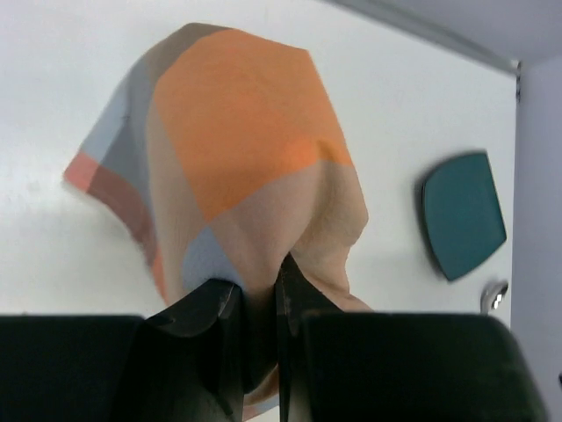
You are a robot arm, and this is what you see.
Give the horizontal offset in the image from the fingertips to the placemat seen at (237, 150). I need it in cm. Laterally, the placemat seen at (237, 150) lies away from the gripper tips by 0.9 cm left.
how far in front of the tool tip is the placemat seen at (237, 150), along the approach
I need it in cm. Counting only the direction the gripper points, the placemat seen at (237, 150) is ahead of the jaw tips by 1.4 cm.
